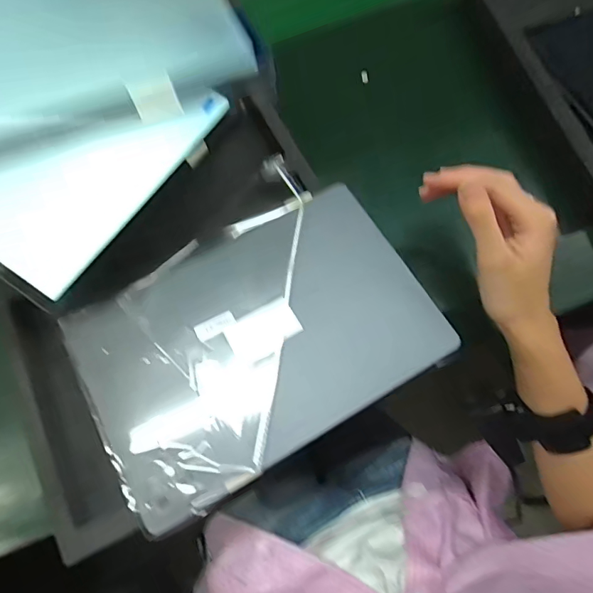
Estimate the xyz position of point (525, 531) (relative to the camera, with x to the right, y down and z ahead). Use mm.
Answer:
(289, 297, 564)

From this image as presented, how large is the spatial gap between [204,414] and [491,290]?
0.22 metres

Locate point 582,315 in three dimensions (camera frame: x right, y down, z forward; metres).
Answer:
(0.360, 0.024, 0.560)

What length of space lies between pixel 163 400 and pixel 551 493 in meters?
0.34

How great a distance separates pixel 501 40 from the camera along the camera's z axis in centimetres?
45.7

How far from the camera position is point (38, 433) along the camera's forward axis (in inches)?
12.73

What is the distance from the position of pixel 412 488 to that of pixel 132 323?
327mm

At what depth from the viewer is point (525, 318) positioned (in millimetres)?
312

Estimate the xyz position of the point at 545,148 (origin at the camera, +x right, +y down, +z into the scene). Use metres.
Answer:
(0.244, -0.145, 0.437)

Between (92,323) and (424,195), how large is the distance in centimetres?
27.2

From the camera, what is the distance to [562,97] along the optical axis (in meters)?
0.43

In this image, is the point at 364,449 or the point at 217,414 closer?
the point at 217,414

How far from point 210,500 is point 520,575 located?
0.22 metres

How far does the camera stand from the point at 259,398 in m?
0.32

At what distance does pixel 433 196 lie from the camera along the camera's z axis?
0.33 meters

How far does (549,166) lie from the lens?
43.4cm

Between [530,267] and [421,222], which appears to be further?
[421,222]

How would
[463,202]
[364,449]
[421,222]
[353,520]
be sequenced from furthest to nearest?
[364,449] > [421,222] > [353,520] > [463,202]

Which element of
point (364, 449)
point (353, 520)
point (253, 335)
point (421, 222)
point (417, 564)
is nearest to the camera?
point (253, 335)

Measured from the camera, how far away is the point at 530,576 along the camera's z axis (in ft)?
0.98

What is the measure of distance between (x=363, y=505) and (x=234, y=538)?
0.465 feet

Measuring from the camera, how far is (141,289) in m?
0.35

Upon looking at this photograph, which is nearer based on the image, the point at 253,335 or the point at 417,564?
the point at 253,335
